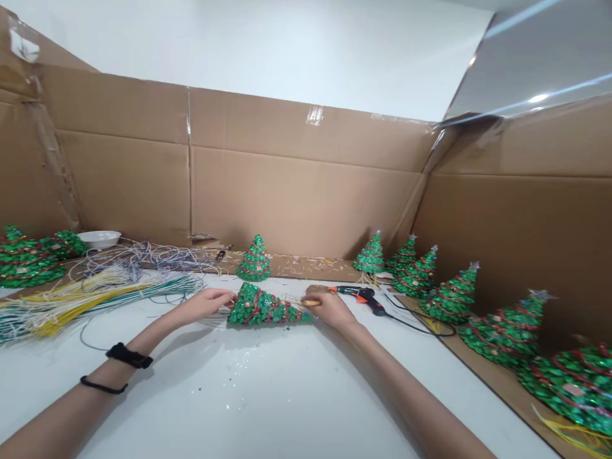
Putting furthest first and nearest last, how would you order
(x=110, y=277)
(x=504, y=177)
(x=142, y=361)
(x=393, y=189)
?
(x=393, y=189) > (x=504, y=177) > (x=110, y=277) > (x=142, y=361)

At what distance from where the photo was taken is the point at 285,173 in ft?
2.051

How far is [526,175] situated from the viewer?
52.9 centimetres

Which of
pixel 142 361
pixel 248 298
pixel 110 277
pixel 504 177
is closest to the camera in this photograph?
pixel 142 361

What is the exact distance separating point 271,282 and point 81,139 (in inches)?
28.68

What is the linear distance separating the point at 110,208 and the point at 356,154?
812mm

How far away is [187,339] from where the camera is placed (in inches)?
13.22

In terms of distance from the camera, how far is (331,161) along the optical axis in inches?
24.70

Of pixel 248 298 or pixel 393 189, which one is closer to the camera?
pixel 248 298

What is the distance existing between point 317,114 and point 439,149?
398 millimetres

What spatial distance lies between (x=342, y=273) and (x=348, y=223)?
0.233 m

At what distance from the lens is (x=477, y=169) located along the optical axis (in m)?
0.580

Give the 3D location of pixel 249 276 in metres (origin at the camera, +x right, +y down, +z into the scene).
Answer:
(-0.161, 0.174, 0.548)

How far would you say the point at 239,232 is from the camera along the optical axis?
2.288 ft

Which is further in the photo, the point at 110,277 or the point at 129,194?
the point at 129,194

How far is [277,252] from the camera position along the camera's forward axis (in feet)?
2.535

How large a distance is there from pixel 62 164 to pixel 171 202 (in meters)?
0.308

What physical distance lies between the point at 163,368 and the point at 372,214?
0.746 m

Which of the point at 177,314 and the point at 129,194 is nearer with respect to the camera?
the point at 177,314

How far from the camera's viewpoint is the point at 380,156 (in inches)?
25.32

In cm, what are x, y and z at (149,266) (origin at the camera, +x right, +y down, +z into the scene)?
(-44.7, 13.9, 51.7)

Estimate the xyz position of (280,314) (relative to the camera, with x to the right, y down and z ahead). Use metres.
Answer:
(-0.052, 0.222, 0.393)

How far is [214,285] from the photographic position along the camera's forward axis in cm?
49.6
